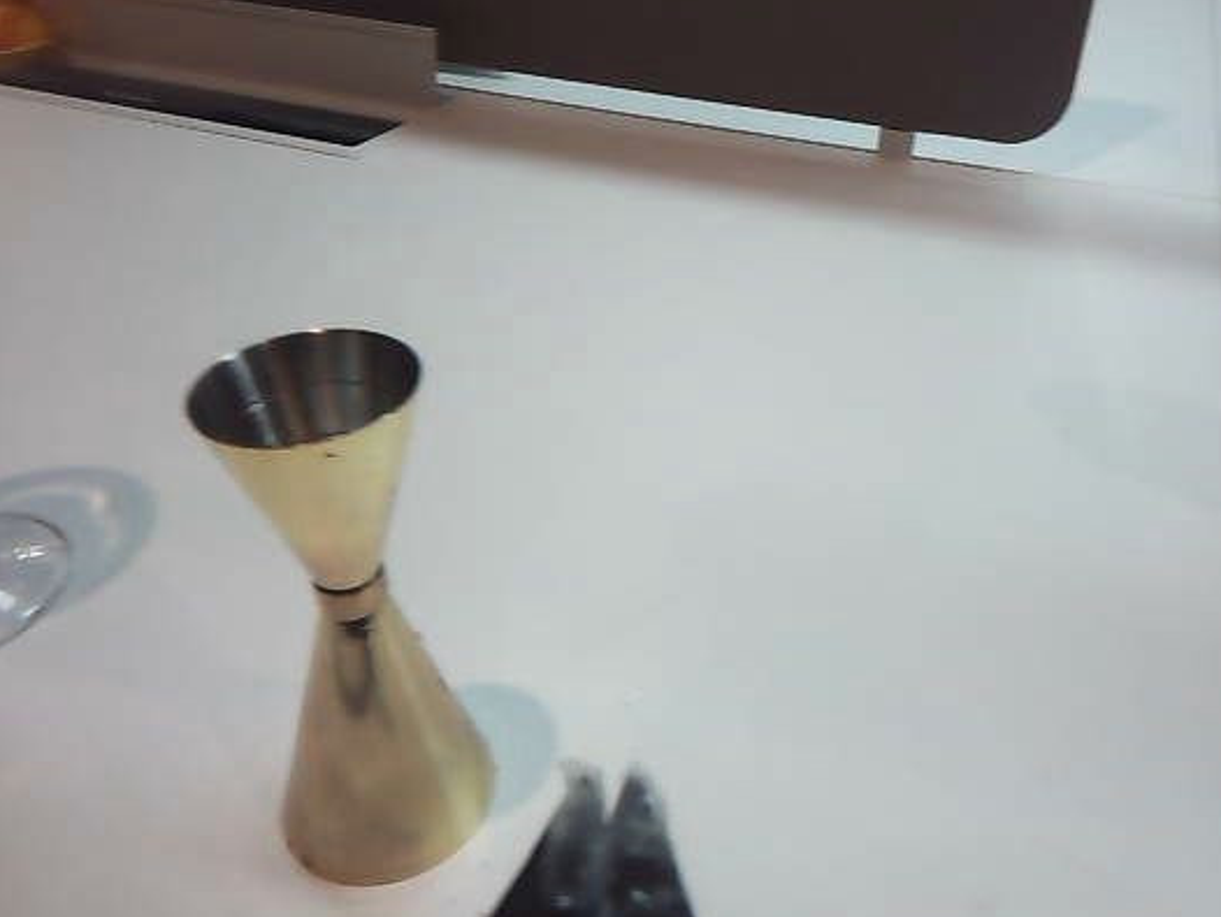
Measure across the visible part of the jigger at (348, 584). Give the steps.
Real span ≈ 13.1 cm
Endpoints: (290, 334), (415, 872)
Apparent span = sqrt((415 - 290)^2 + (872 - 334)^2) = 552 px
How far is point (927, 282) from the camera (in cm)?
53.2
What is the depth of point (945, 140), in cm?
70.6
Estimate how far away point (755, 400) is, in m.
0.434
